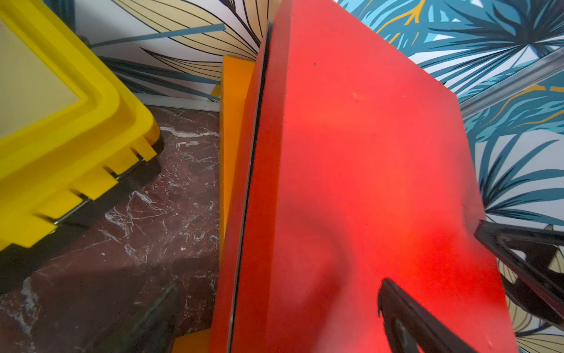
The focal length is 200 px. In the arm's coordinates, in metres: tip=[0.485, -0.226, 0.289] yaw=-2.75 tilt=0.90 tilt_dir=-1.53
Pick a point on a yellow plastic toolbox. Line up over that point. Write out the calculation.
Yellow plastic toolbox: pixel (79, 130)
Where the gripper would land: (281, 287)
Offset right in the image ≈ -0.136 m
Offset up in the image ≈ 0.100 m
Image right, in the arm's axes = (cos(yaw), sin(yaw)) = (cos(-2.75), sin(-2.75)) = (-0.924, -0.382)
Image up, in the arm's axes = (-sin(yaw), cos(yaw)) = (0.382, -0.924)
Move = offset right × image right + offset up × image up = -0.136 × (-0.924, -0.382) + 0.100 × (0.382, -0.924) = (0.164, -0.040) m
New position = tip + move = (0.485, -0.226) + (0.164, -0.040) = (0.649, -0.266) m
Distance to move = √(0.164² + (-0.040)²) = 0.169 m
Lined up before moving (within 0.02 m)? 0.169 ≥ 0.02, so no
